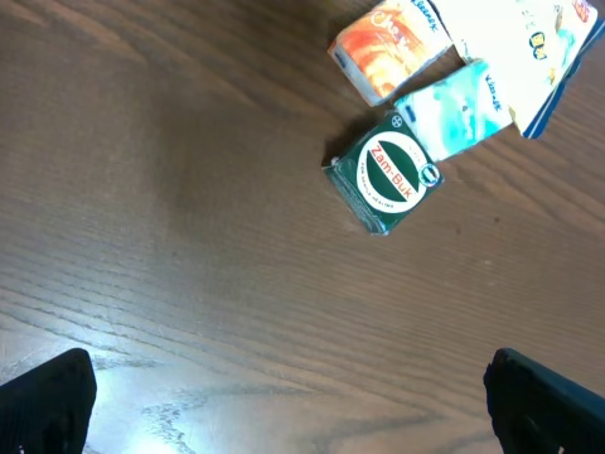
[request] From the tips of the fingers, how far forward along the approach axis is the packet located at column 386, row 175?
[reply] Around 194 millimeters to go.
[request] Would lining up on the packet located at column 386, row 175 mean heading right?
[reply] Yes
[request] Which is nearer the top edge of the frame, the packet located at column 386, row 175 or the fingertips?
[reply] The packet located at column 386, row 175 is closer to the top edge than the fingertips.
